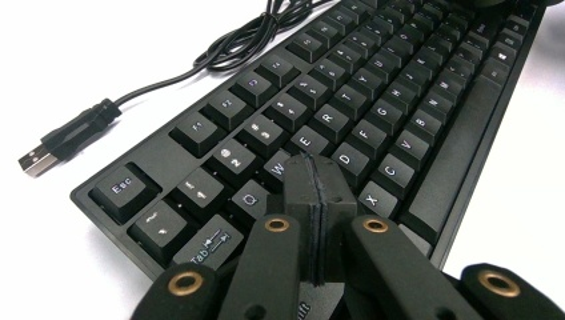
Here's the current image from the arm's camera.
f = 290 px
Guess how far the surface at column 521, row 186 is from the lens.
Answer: 6.1 in
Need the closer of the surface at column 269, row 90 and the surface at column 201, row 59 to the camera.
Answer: the surface at column 269, row 90
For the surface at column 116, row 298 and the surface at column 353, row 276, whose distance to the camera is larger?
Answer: the surface at column 116, row 298
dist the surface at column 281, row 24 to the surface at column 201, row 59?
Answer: 2.6 in
